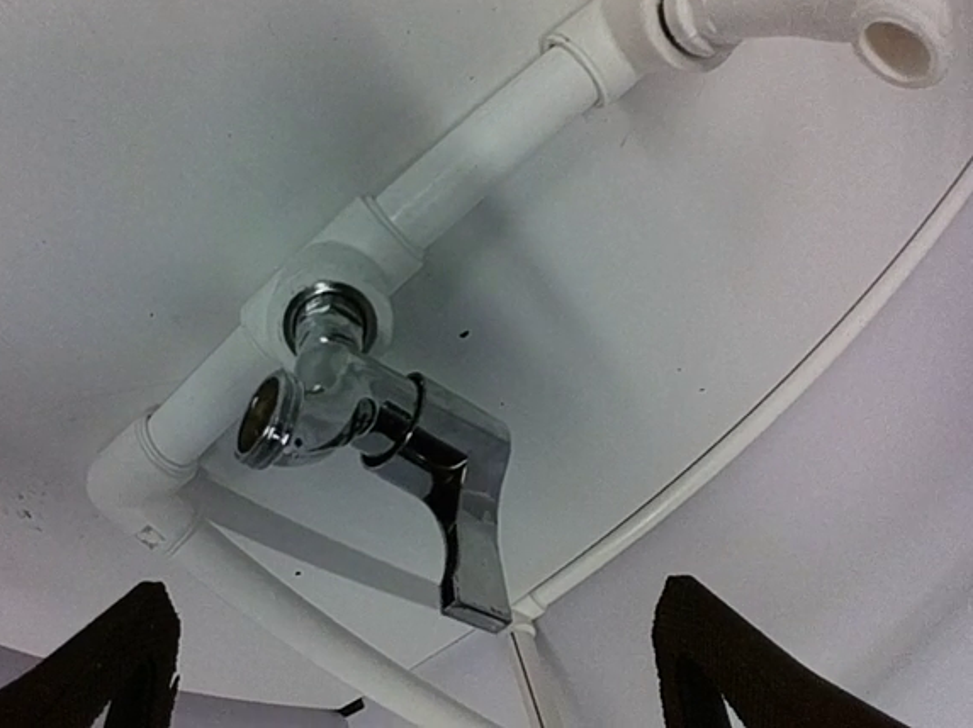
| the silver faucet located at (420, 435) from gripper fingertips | 48 millimeters |
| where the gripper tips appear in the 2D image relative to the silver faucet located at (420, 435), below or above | below |
